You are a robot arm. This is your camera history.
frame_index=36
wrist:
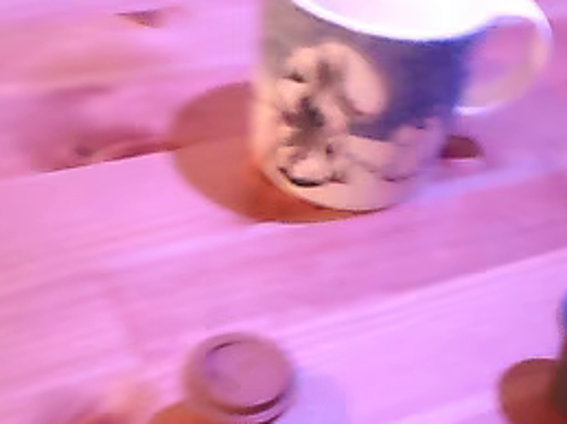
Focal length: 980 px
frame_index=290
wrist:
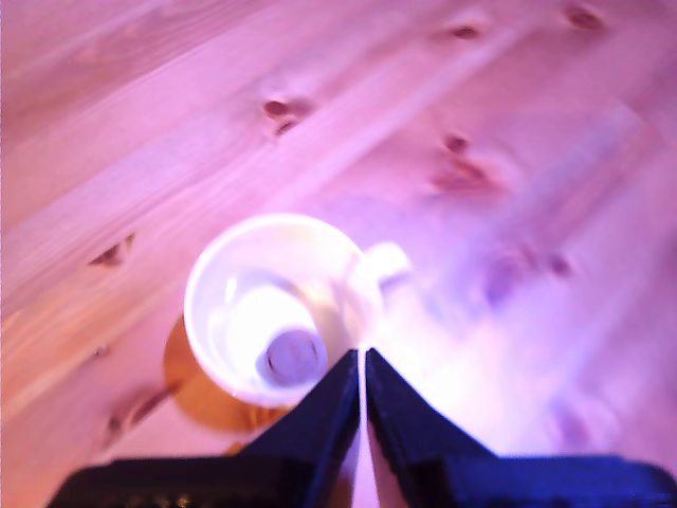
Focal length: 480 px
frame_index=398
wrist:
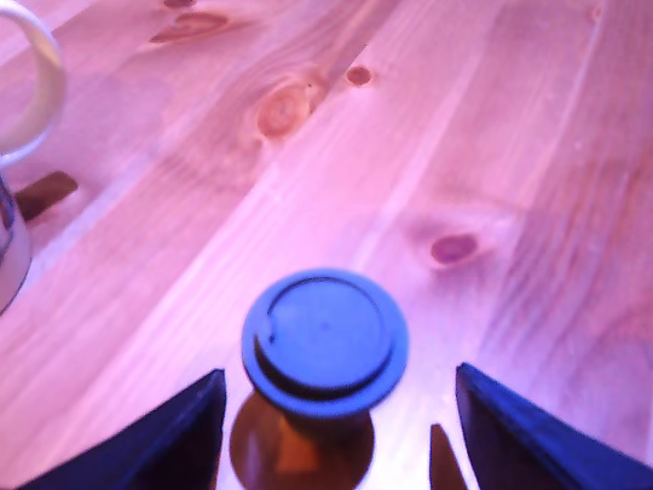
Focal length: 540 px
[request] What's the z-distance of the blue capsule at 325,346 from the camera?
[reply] About 0.111 m from the camera.
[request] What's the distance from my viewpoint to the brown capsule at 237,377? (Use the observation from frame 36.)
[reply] That's 0.264 m.
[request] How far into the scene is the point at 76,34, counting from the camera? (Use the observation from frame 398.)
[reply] Depth: 0.263 m.
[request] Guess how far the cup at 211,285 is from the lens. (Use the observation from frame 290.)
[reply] 0.222 m or so.
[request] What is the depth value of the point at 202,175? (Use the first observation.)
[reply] Roughly 0.370 m.
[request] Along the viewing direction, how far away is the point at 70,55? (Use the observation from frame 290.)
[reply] 0.331 m or so.
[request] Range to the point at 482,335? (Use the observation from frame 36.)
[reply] The camera is 0.329 m from the point at 482,335.
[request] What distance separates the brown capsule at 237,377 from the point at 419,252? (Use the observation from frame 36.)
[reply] approx 0.113 m
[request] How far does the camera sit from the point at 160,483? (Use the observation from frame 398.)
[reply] The depth is 0.089 m.
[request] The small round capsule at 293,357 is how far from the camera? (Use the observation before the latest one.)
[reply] 0.233 m.
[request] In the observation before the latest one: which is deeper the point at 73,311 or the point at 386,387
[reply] The point at 73,311, it's more distant.
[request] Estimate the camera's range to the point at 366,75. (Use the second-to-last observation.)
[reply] 0.355 m, roughly.
